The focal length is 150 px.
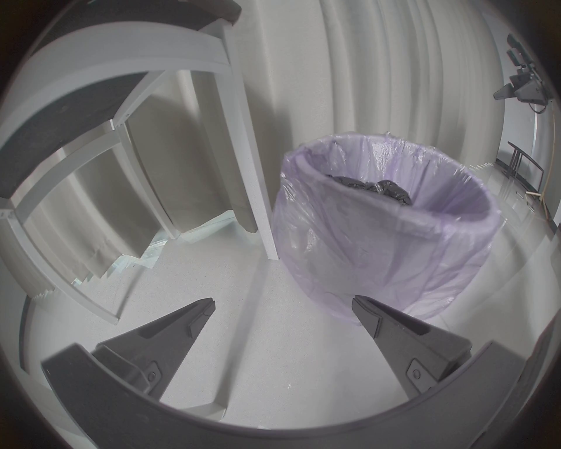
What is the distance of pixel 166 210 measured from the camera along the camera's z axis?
1.283ft

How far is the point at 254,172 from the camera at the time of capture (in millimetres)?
210

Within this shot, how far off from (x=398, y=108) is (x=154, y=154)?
635 mm

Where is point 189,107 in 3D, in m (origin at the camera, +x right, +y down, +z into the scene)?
(-0.214, -0.281, 0.268)

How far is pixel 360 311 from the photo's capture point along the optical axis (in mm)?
79

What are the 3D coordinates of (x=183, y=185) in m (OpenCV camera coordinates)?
(-0.262, -0.110, 0.362)

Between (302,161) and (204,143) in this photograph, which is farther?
(204,143)

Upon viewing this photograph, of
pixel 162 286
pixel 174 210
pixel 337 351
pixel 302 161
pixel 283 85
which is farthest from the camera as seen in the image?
pixel 174 210

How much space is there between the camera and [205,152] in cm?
34.7

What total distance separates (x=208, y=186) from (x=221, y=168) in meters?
0.131

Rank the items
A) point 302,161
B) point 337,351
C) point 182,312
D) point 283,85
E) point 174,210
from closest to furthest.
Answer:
point 182,312 → point 302,161 → point 337,351 → point 283,85 → point 174,210

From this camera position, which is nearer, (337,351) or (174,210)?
(337,351)

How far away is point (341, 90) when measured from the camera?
0.891ft

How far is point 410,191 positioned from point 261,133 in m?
0.318

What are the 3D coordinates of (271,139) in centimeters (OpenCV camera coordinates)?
(-2.1, -20.4, 33.2)

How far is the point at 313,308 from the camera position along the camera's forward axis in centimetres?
25.4

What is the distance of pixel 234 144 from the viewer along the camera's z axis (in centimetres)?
18.4

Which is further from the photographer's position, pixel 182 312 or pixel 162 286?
pixel 162 286

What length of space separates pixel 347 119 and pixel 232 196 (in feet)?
1.134

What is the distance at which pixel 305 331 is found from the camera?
22.5 centimetres

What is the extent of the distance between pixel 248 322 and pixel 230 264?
151 millimetres

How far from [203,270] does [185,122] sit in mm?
371

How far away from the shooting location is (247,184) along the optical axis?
0.223 m
